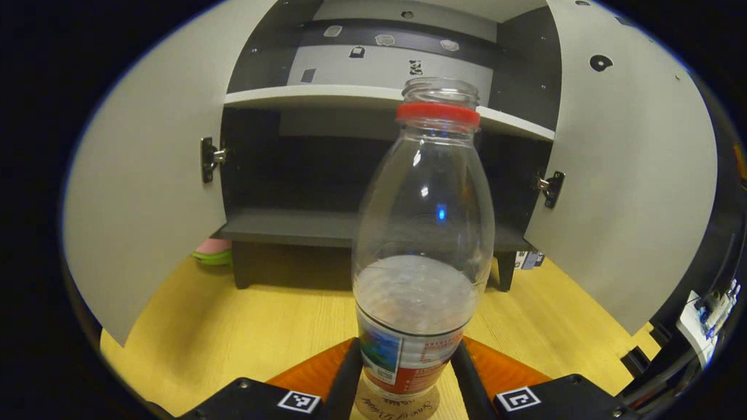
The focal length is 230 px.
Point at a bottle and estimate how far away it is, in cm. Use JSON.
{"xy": [426, 221], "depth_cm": 7.5}
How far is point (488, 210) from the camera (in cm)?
8.3
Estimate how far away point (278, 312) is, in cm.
26.9
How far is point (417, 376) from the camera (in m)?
0.102
